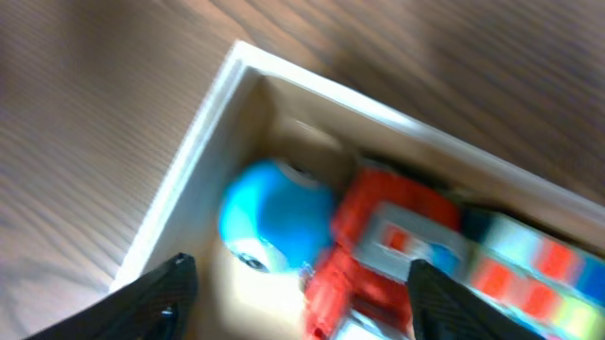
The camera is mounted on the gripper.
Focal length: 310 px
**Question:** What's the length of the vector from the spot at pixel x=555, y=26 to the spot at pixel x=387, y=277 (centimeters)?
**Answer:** Around 19.7 centimeters.

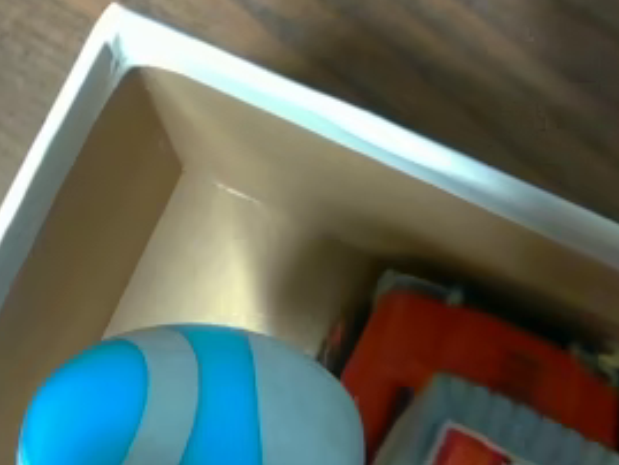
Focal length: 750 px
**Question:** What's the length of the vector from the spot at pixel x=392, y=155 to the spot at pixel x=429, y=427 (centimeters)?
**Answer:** Around 5.3 centimeters.

